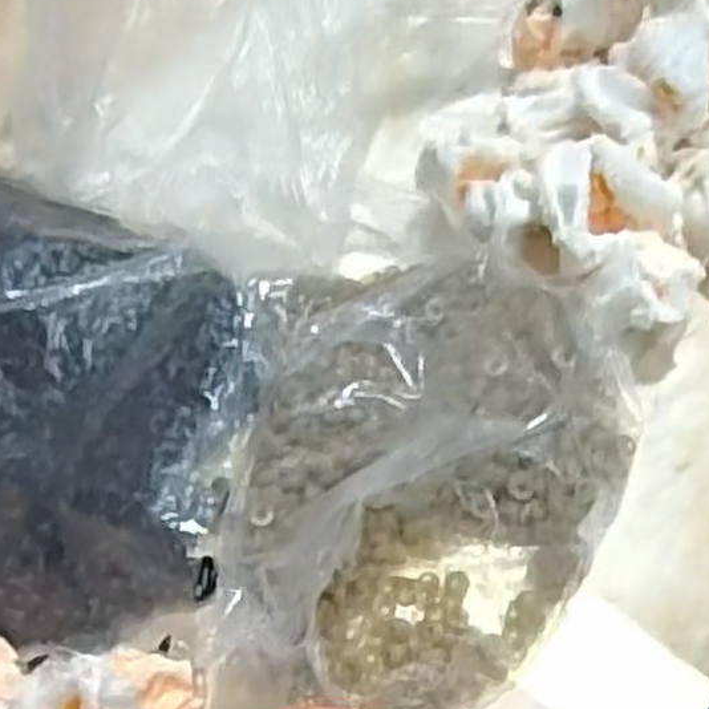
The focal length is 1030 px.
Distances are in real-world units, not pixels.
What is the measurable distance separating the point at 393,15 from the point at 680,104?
0.533 ft

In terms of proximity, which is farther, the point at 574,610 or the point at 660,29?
the point at 660,29

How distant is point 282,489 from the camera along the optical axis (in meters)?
0.385

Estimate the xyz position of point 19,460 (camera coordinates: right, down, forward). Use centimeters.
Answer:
(-12.2, 3.9, 37.8)

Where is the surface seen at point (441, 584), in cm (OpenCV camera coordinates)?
(3.3, 8.6, 37.4)

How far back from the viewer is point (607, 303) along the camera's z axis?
387mm

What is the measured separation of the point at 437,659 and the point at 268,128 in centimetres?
20.8

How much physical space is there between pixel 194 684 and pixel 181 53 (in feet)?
0.751

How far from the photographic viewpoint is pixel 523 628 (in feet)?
1.195

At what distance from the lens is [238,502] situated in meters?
0.376

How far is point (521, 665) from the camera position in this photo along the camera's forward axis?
359 mm

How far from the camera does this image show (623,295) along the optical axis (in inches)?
15.21

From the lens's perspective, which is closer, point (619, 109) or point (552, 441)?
point (552, 441)

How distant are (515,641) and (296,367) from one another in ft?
0.438

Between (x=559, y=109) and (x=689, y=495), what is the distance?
0.564ft

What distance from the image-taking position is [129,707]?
0.324 meters

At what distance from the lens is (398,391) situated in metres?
0.394

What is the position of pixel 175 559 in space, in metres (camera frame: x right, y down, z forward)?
(-0.067, 0.078, 0.384)

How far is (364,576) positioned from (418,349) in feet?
0.296

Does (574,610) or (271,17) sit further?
(271,17)

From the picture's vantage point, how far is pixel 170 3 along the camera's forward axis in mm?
398
